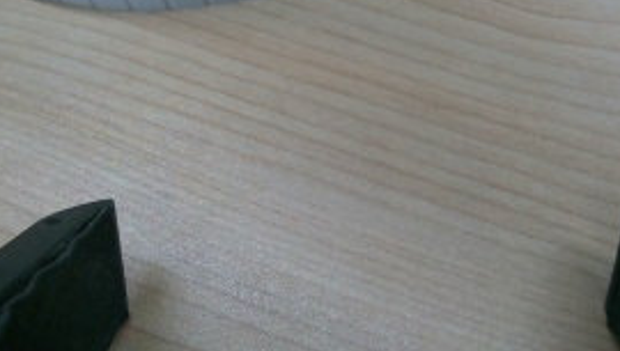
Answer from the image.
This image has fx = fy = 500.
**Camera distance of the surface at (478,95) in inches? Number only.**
4.6

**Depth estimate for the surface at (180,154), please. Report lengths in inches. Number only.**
4.4

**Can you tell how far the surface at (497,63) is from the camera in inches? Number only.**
4.8

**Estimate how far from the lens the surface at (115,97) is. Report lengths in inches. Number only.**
4.7

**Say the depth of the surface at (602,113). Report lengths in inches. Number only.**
4.5

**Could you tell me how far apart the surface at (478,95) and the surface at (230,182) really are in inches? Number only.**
2.4

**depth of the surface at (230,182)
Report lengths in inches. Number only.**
4.3

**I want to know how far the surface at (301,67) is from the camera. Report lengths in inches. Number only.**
4.8

